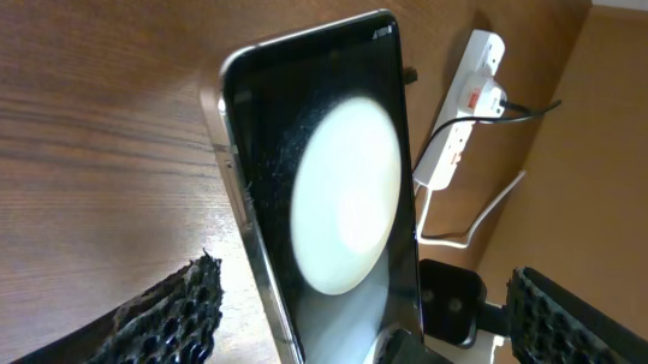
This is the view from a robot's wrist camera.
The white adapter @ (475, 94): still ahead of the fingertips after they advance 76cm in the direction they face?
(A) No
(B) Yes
(A)
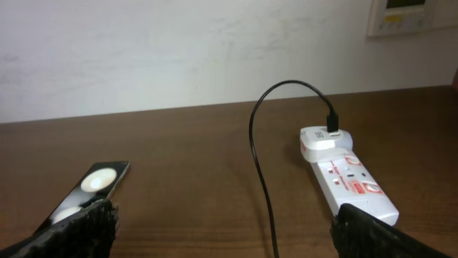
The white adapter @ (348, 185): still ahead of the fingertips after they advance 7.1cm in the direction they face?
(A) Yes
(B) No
(A)
